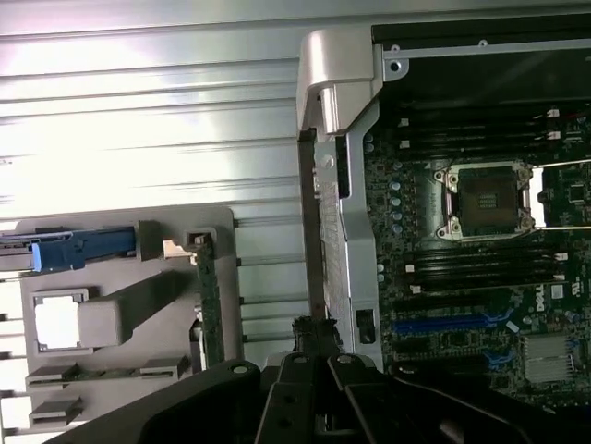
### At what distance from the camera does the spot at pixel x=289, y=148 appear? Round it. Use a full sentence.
The spot at pixel x=289, y=148 appears at a camera distance of 0.37 meters.

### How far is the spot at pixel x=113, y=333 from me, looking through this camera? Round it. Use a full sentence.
Along the camera's viewing axis, the spot at pixel x=113, y=333 is 0.23 meters out.

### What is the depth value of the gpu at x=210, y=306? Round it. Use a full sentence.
In camera coordinates, the gpu at x=210, y=306 has a depth of 0.31 meters.

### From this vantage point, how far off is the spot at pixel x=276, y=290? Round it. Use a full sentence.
The spot at pixel x=276, y=290 appears at a camera distance of 0.37 meters.

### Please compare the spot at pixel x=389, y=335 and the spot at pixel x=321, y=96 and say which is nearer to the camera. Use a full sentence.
Between the spot at pixel x=389, y=335 and the spot at pixel x=321, y=96, the lens is nearest to the spot at pixel x=321, y=96.

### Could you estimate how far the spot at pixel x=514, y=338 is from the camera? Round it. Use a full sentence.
In this image, the depth of the spot at pixel x=514, y=338 is roughly 0.36 meters.

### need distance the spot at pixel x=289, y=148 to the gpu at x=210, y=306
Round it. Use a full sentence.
As the crow flies, the spot at pixel x=289, y=148 to the gpu at x=210, y=306 is 0.17 meters.

